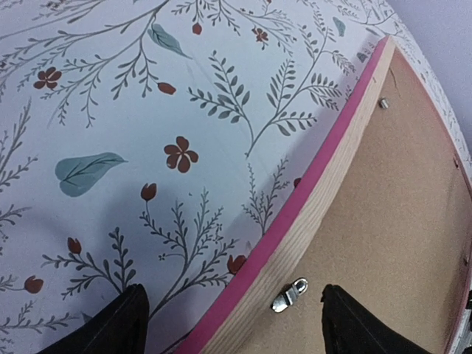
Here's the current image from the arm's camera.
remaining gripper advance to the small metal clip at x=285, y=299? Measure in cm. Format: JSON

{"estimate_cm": 1.2}

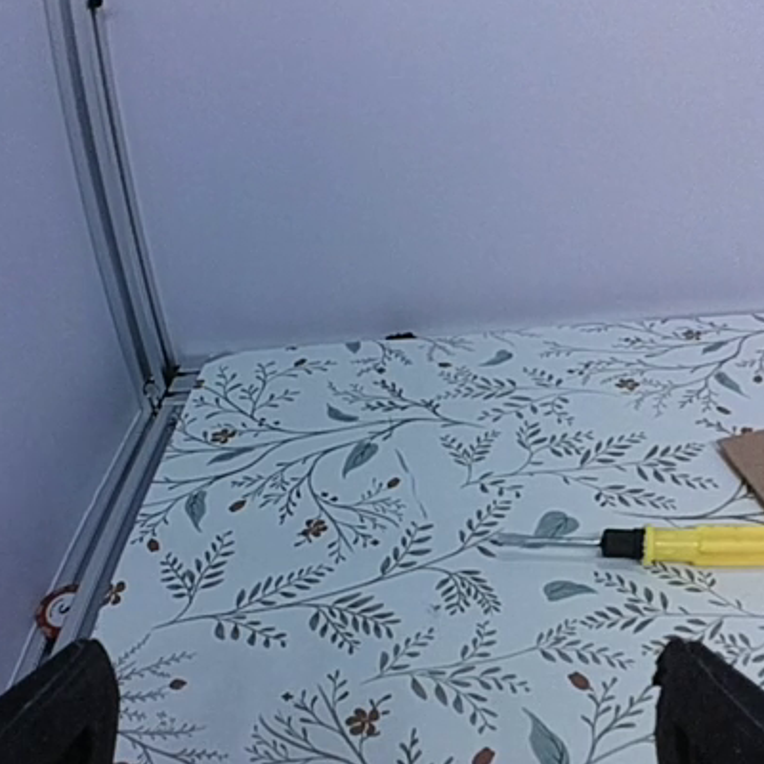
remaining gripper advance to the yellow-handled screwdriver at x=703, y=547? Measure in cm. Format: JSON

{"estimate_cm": 13.5}

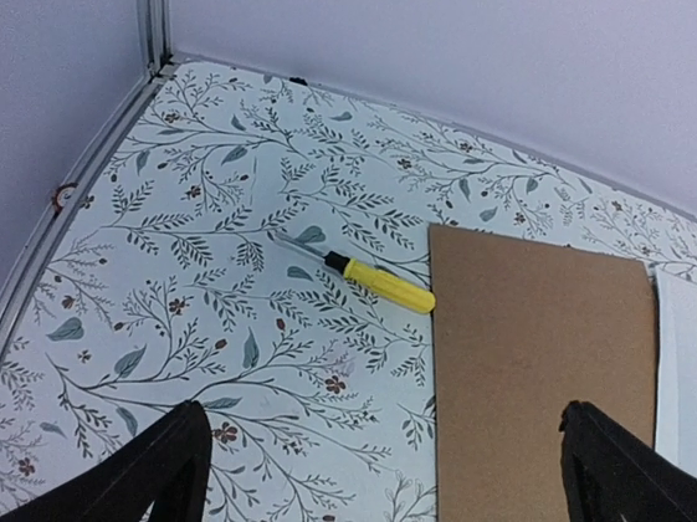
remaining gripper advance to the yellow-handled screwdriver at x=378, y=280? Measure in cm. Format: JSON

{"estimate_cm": 23.2}

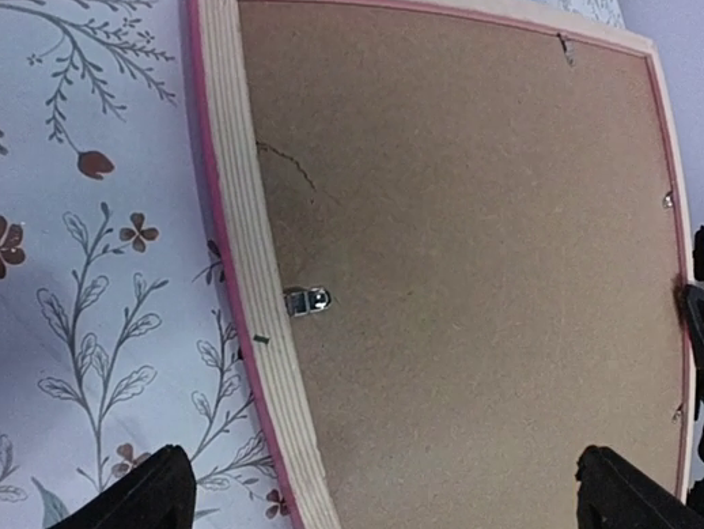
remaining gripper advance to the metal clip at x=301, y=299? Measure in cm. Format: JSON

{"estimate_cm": 7.4}

